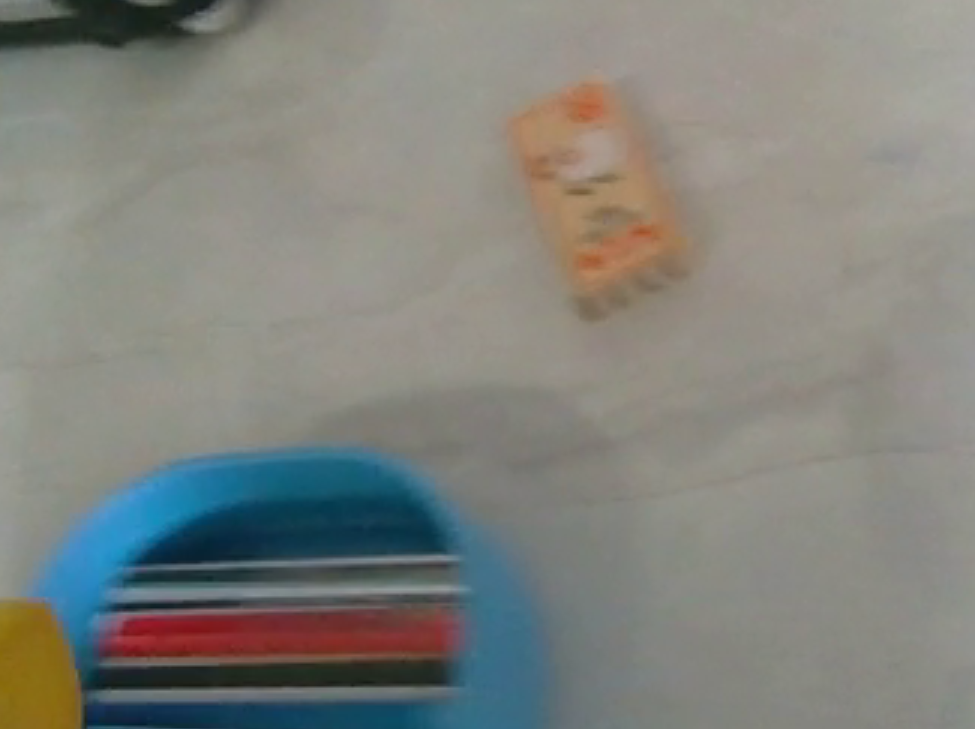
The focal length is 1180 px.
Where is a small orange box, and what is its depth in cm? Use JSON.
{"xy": [607, 214], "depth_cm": 28.3}
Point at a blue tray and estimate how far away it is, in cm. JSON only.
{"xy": [301, 499], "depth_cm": 24.5}
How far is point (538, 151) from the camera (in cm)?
29.8
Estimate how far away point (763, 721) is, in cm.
22.8
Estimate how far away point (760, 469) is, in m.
0.255
